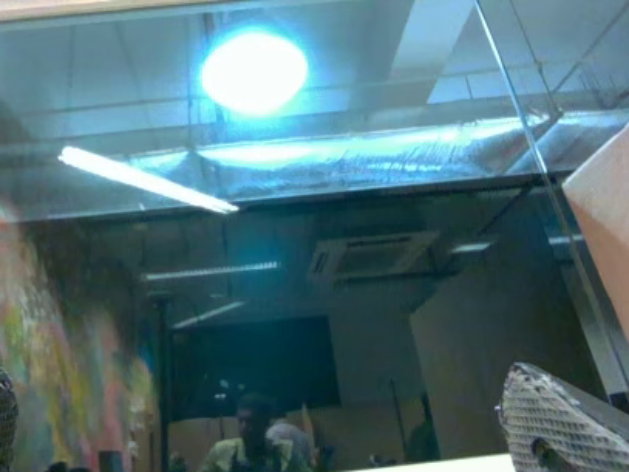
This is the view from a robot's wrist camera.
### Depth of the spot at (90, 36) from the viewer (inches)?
roughly 40.1 inches

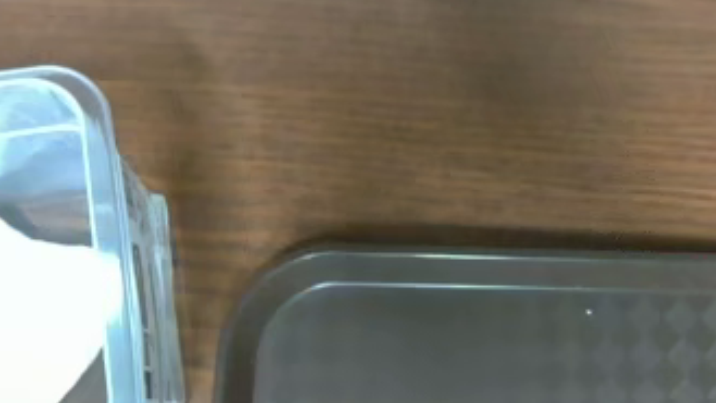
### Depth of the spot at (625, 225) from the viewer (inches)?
roughly 12.7 inches

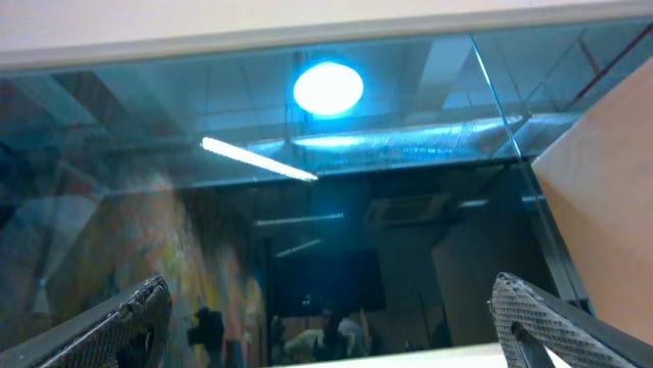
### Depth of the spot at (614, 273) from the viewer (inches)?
roughly 23.8 inches

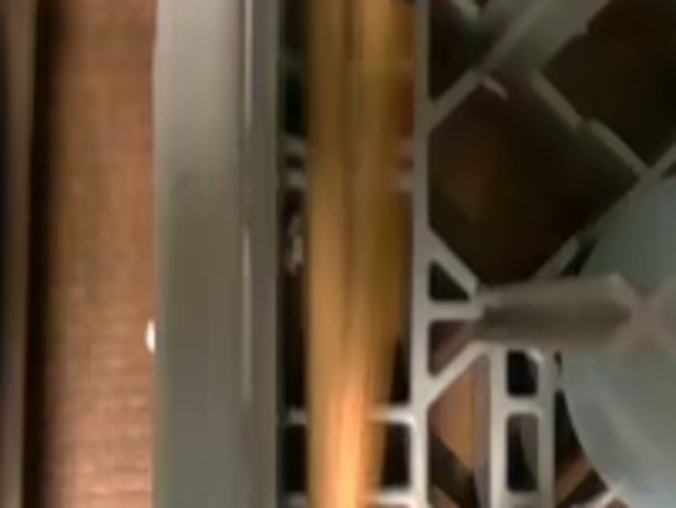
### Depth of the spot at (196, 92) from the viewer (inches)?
roughly 5.0 inches

